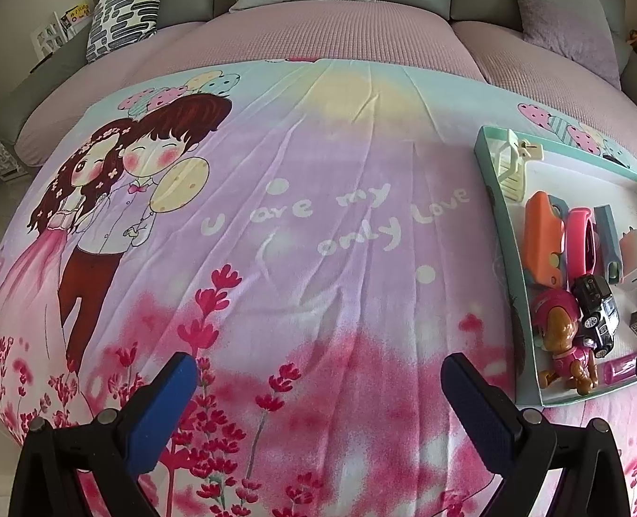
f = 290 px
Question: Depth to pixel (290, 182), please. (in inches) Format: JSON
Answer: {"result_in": 9.0}

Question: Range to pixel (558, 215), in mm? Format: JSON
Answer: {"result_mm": 156}

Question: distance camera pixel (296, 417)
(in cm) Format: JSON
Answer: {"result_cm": 14.7}

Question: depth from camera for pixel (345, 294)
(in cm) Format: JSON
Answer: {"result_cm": 18.2}

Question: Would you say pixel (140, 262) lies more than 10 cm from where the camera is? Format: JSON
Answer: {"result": true}

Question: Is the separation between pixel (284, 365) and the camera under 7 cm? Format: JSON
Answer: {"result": false}

